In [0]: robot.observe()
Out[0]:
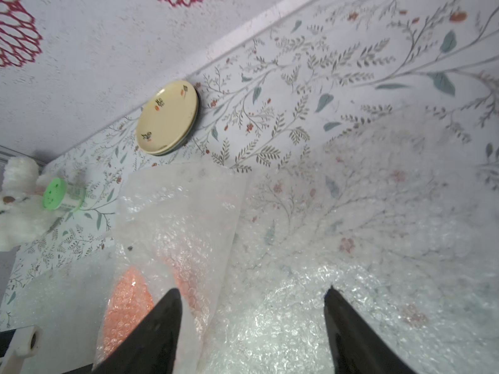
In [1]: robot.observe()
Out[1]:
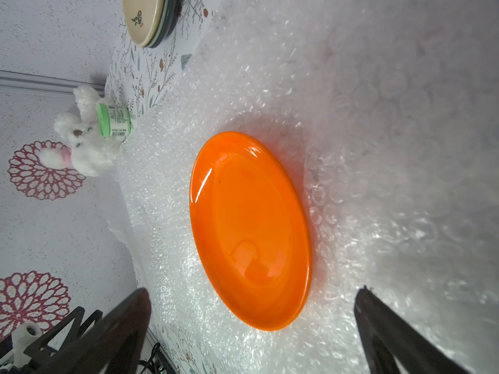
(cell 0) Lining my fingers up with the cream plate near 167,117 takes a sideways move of seven inches left.
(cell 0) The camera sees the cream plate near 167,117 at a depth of seventeen inches.
